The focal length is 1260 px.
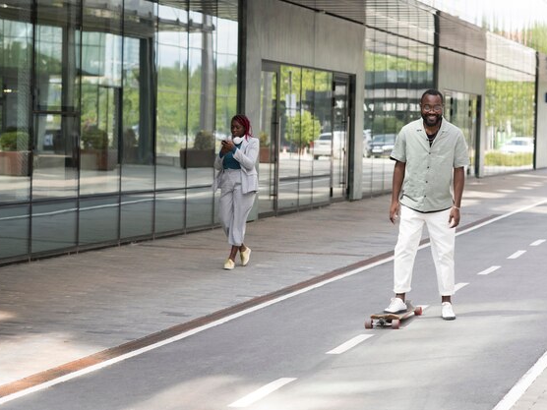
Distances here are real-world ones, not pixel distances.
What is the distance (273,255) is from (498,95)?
107 ft

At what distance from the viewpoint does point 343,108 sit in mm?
28901

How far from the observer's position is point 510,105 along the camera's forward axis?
163 ft

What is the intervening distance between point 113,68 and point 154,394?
10.2 metres

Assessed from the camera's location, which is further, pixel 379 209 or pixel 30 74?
pixel 379 209

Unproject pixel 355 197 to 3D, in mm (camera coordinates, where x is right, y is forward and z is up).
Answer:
(1927, 29635, 185)

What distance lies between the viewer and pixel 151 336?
10.1 metres

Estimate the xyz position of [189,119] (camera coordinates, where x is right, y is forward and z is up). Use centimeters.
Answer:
(-133, 2000, 135)

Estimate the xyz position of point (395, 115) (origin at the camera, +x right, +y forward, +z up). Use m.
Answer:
(3.21, 33.33, 2.36)

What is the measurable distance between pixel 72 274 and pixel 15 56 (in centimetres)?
289

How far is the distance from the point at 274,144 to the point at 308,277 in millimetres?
10095

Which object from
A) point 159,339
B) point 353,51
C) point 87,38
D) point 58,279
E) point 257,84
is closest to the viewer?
point 159,339

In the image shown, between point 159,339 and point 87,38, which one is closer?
point 159,339

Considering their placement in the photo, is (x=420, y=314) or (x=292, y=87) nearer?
(x=420, y=314)

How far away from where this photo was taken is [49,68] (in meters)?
16.0

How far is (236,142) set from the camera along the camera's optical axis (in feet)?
48.1

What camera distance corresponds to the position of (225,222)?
1485cm

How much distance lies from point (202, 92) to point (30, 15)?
5336mm

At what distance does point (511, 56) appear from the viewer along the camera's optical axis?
43350 millimetres

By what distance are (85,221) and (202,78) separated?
446 centimetres

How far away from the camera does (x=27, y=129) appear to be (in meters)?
15.7

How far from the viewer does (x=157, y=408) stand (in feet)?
24.3

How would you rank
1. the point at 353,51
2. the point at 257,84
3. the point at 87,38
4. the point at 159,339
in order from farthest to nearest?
the point at 353,51
the point at 257,84
the point at 87,38
the point at 159,339
